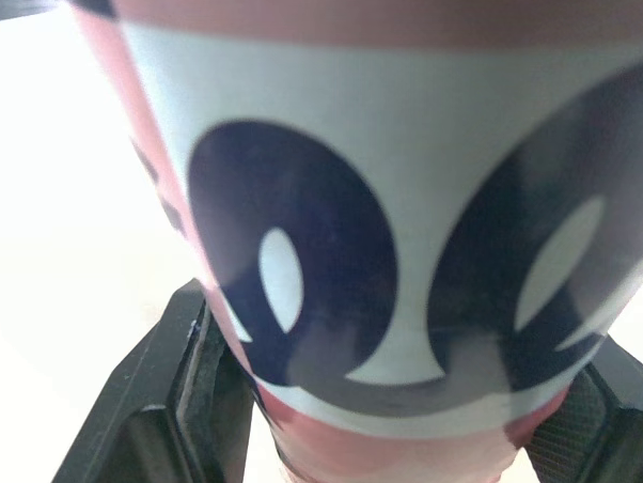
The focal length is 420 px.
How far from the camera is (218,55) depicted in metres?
0.04

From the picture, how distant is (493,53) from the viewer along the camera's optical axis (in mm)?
41

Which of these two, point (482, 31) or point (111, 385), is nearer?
point (482, 31)

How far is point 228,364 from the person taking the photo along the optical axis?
2.81 inches

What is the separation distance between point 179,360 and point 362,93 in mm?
46

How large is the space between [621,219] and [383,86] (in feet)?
0.13

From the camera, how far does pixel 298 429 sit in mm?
67

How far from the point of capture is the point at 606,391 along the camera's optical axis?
0.06 meters

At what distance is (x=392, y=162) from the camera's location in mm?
48

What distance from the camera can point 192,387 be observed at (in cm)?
6.3

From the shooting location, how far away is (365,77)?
0.142 ft

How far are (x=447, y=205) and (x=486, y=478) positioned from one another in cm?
5.2

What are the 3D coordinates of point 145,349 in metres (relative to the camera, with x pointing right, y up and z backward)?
(-0.027, -0.017, -0.064)

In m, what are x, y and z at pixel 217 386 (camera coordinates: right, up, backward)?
(-0.017, -0.023, -0.067)

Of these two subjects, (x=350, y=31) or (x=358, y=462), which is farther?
(x=358, y=462)
